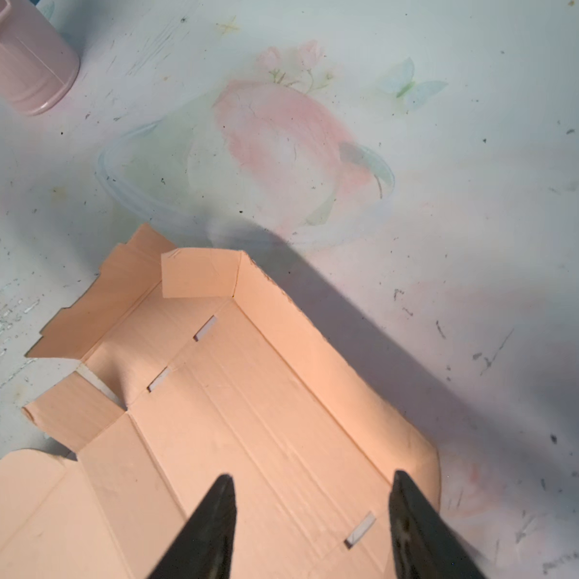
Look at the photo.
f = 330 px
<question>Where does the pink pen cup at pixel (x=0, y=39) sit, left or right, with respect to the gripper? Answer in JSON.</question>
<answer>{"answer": "left"}</answer>
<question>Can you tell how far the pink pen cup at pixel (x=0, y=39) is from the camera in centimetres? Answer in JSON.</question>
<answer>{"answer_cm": 30.3}</answer>
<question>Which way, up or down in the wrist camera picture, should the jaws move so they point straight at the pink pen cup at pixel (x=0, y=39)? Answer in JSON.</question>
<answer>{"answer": "up"}</answer>
